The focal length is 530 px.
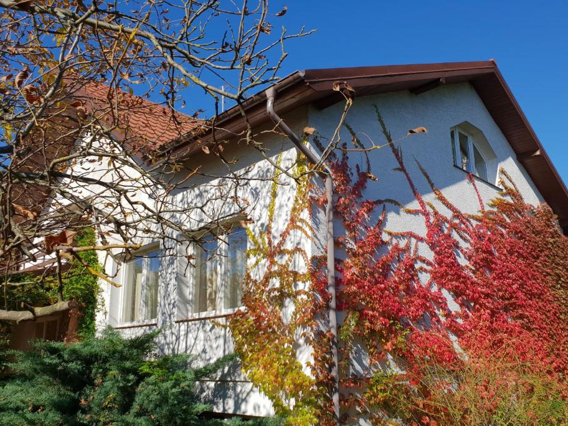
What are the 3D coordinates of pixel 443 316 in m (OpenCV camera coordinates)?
(2.51, 1.62, 8.28)

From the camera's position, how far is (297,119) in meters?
7.40

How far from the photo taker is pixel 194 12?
5460 mm

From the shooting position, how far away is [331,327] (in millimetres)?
6532

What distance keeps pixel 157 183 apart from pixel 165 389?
2.37 meters

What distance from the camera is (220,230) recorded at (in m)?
8.35

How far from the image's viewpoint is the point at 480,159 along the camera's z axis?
469 inches

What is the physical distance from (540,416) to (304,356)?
364 cm

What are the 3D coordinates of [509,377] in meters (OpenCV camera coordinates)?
(2.95, 2.16, 6.87)

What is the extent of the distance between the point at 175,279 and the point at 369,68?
4.59 meters

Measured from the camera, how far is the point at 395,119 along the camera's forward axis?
28.9 feet

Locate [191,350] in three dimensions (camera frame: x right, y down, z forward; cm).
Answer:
(-143, 213, 824)

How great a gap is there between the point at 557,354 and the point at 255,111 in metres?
7.97

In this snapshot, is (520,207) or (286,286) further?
(520,207)

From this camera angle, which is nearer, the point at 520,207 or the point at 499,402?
the point at 499,402

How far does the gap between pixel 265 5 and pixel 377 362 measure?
461 cm

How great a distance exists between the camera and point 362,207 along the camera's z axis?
293 inches

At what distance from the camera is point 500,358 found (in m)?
7.63

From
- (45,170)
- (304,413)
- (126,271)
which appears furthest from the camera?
(126,271)

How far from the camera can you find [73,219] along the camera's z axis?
584cm

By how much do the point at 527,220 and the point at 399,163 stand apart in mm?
4721

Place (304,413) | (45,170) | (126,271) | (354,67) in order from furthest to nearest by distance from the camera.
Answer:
1. (126,271)
2. (354,67)
3. (304,413)
4. (45,170)

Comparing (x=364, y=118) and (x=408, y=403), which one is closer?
(x=408, y=403)
